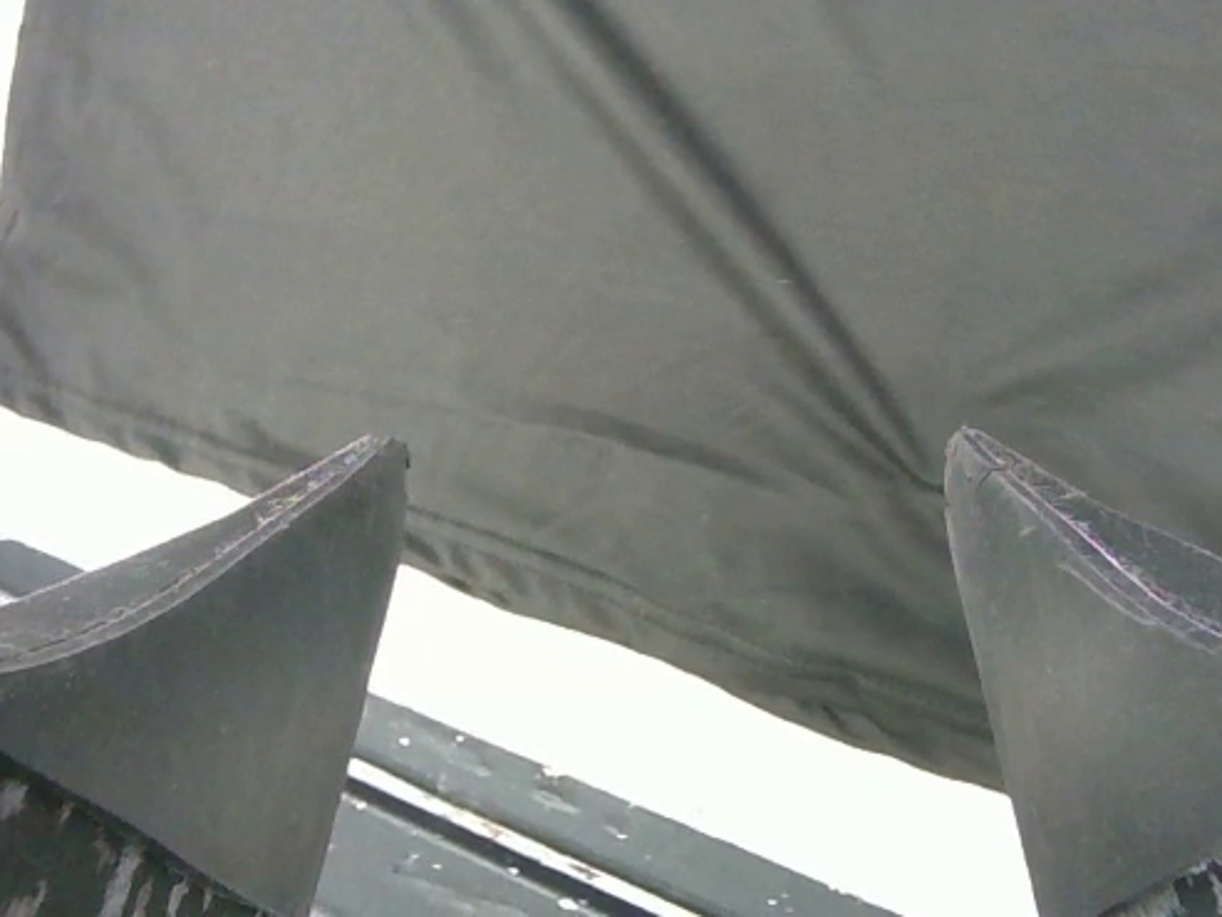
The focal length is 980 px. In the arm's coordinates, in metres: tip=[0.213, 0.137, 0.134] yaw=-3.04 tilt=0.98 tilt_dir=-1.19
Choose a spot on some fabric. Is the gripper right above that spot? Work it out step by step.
Fabric: at (680, 122)
Going straight down, the gripper lands at: (859, 422)
Offset right in the image ≈ -0.050 m
Offset up in the image ≈ 0.084 m
Image right, in the arm's axes = (cos(yaw), sin(yaw)) = (cos(-3.04), sin(-3.04)) = (-0.995, -0.101)
Image up, in the arm's axes = (-sin(yaw), cos(yaw)) = (0.101, -0.995)
Move = offset right × image right + offset up × image up = -0.050 × (-0.995, -0.101) + 0.084 × (0.101, -0.995) = (0.058, -0.079) m
New position = tip + move = (0.213, 0.137) + (0.058, -0.079) = (0.271, 0.058) m
Distance to move = √(0.058² + (-0.079)²) = 0.098 m
Lined up (within 0.02 m)? 0.098 ≥ 0.02, so no
